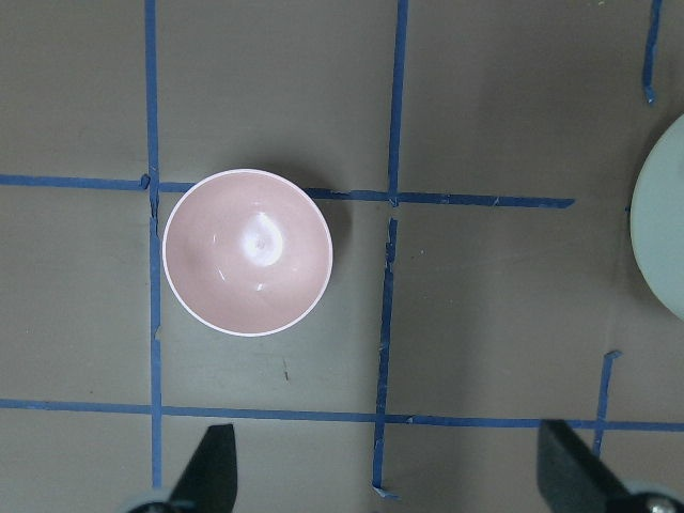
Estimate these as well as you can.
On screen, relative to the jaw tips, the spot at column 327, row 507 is lower.
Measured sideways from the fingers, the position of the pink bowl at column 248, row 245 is 10.9 centimeters left.
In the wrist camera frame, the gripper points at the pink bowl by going up.
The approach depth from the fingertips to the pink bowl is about 34.1 centimeters.
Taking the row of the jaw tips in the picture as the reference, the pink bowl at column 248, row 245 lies above it.
